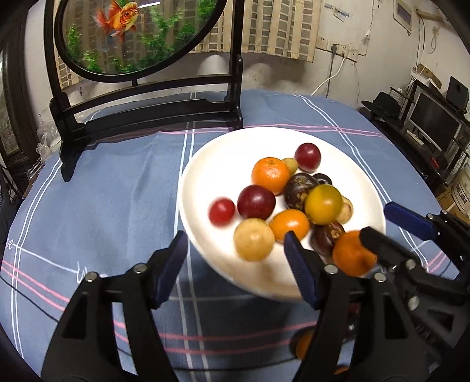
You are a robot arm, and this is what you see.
Give your best guess for how wide the red tomato located at column 222, row 208 is. (in mm)
25
Give your best guess for how wide the pale yellow fruit located at column 253, row 238 is. (in mm)
36
In this image, which is closer: the white plate located at column 219, row 170 or the red tomato located at column 222, row 208?
red tomato
Along the viewing direction, how far away is the pale yellow fruit located at column 253, row 238? (in mm)
145
Measure the yellow-green tomato located at column 323, row 203 to the pale yellow fruit located at column 253, row 238, straight line. (in mm)
71
